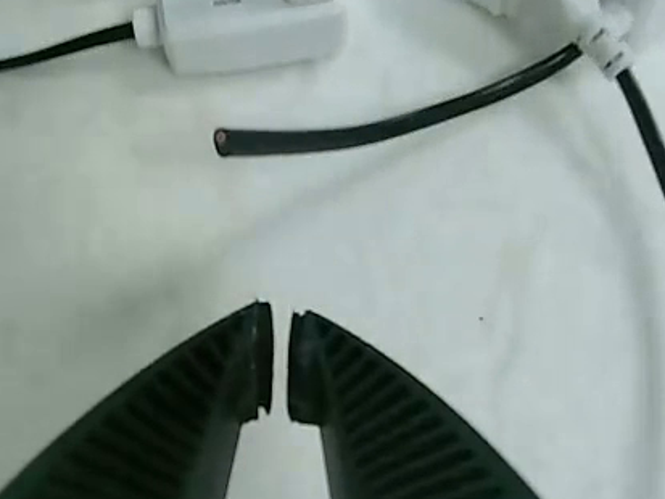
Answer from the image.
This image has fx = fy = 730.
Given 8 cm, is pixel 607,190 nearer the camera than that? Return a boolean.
False
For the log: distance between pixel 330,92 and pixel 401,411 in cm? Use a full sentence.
Taking depth into account, pixel 330,92 and pixel 401,411 are 11.2 cm apart.
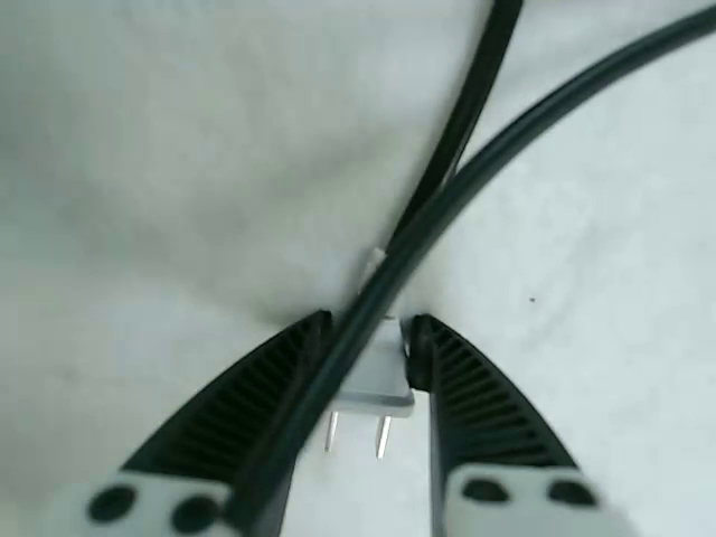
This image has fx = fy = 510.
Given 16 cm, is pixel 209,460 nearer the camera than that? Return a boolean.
True
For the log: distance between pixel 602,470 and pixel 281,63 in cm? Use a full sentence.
Taking depth into account, pixel 602,470 and pixel 281,63 are 14.6 cm apart.
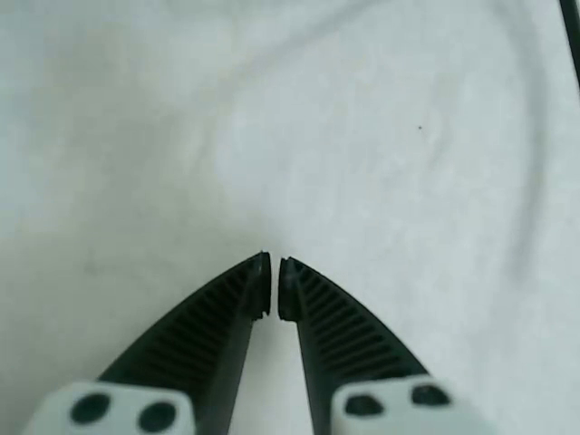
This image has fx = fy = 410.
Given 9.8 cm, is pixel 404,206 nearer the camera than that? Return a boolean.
False
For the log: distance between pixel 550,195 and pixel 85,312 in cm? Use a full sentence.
Taking depth into account, pixel 550,195 and pixel 85,312 are 16.3 cm apart.
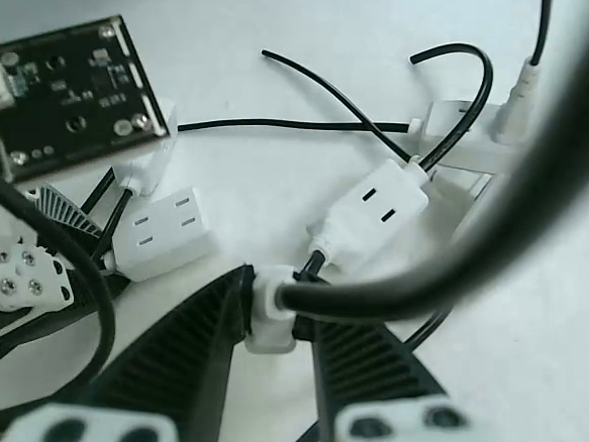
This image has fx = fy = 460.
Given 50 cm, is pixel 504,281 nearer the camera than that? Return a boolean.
True
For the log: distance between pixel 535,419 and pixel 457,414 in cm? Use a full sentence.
Taking depth into account, pixel 535,419 and pixel 457,414 are 12.5 cm apart.
